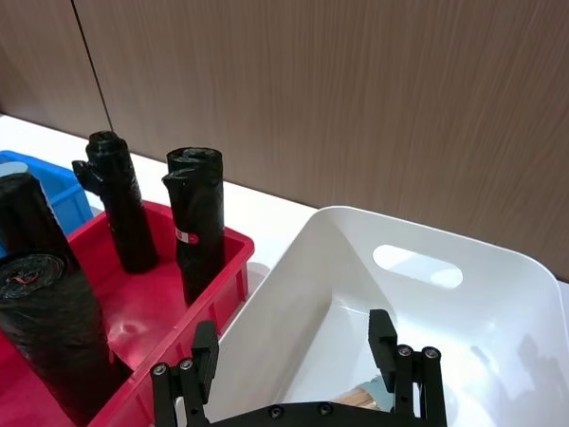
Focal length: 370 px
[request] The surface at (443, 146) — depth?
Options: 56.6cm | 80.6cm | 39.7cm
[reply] 39.7cm
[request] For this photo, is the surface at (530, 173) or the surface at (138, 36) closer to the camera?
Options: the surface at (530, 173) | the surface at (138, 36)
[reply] the surface at (530, 173)
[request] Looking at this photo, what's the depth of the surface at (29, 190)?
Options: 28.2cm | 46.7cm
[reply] 28.2cm
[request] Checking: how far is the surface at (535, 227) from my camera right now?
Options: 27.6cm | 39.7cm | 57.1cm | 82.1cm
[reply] 39.7cm
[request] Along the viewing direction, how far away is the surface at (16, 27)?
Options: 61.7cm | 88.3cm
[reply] 61.7cm
